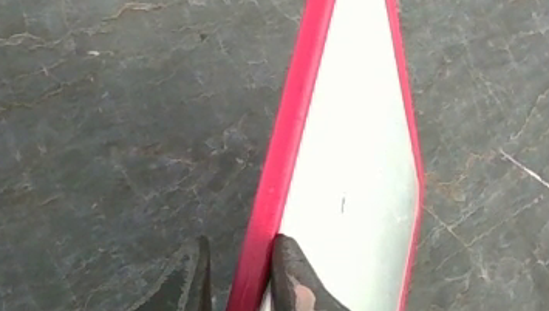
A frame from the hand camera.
Between the spot at pixel (291, 42) and the spot at pixel (395, 124), the lens is nearest to the spot at pixel (395, 124).
From the spot at pixel (206, 56) to the spot at pixel (418, 254) it is 19 cm.
Comparing the spot at pixel (418, 254) with the spot at pixel (96, 167), the object at greater depth is the spot at pixel (418, 254).
The z-distance from the camera to the spot at pixel (206, 56) is 38 cm.
The spot at pixel (487, 285) sits 46 cm from the camera.
The actual distance between the spot at pixel (291, 42) and the spot at pixel (96, 167) is close to 14 cm.
The actual distance between the spot at pixel (395, 124) and the spot at pixel (121, 88) is close to 15 cm.
